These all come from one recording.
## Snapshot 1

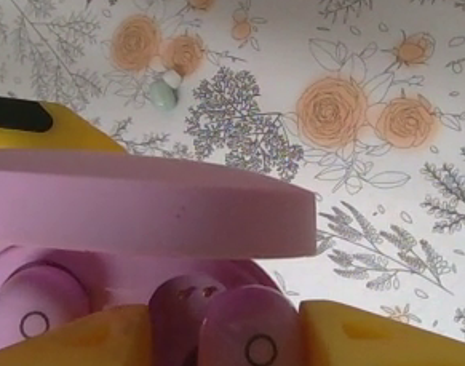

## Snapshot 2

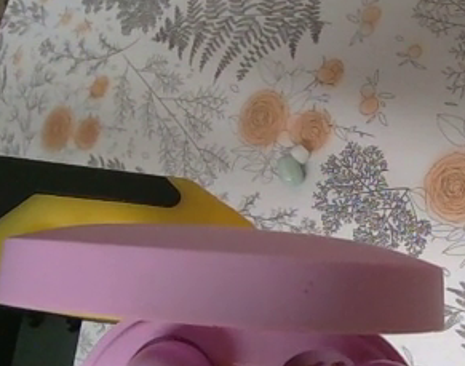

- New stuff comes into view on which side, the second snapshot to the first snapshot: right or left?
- right
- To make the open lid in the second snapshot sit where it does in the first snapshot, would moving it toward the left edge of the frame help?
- yes
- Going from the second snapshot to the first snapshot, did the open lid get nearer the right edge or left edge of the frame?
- left edge
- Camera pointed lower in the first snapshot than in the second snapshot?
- yes
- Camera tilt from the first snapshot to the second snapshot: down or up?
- up
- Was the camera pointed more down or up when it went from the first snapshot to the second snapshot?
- up
